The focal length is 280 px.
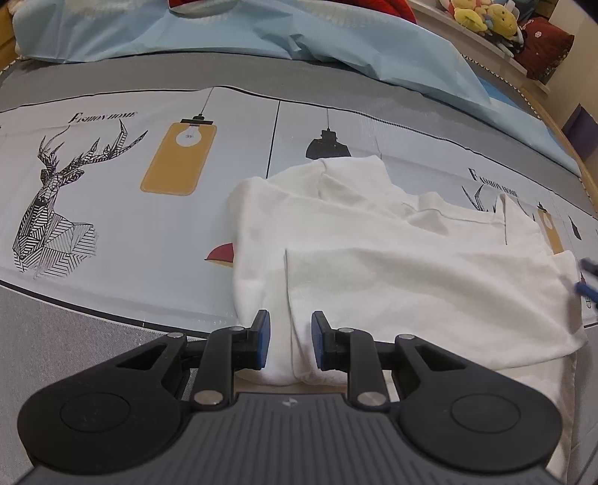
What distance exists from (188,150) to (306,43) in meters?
0.334

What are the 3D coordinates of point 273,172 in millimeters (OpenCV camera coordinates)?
(-20, -82, 281)

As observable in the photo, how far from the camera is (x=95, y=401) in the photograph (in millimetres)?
49

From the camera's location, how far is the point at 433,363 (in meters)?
0.079

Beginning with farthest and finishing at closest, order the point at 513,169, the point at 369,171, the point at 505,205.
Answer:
the point at 513,169
the point at 505,205
the point at 369,171

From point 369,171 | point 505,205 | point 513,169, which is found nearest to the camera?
point 369,171

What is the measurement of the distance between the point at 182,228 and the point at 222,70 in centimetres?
31.3

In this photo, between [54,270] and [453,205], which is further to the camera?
[453,205]

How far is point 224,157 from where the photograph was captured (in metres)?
0.280

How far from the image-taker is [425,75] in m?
0.434

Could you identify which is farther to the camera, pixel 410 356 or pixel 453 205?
pixel 453 205

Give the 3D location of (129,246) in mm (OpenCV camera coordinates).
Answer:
(-143, -4, 215)

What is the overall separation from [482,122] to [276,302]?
62.1 centimetres

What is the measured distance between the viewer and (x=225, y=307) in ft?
0.680

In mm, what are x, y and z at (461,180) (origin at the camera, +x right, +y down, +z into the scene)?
(244, -103, 342)

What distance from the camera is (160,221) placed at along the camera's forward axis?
232 mm

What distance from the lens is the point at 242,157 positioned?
0.285 m

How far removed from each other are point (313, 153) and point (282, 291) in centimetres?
18.3

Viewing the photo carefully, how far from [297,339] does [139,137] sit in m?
0.287

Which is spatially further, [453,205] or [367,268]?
[453,205]

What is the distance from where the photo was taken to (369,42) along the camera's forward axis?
16.66 inches

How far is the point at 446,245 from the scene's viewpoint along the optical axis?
251 millimetres

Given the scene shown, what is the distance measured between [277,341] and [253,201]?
0.367ft
